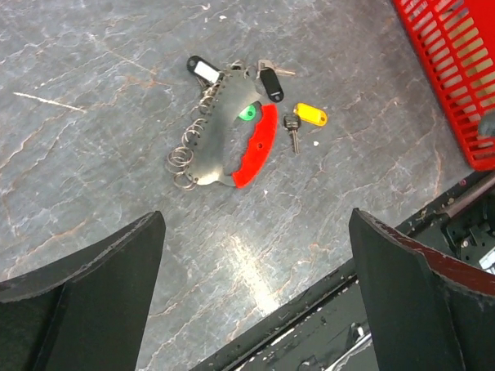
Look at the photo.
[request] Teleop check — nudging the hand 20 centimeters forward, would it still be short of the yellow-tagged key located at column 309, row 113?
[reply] yes
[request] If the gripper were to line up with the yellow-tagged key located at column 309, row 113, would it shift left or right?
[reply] right
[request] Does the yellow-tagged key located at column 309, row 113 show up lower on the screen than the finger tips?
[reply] no
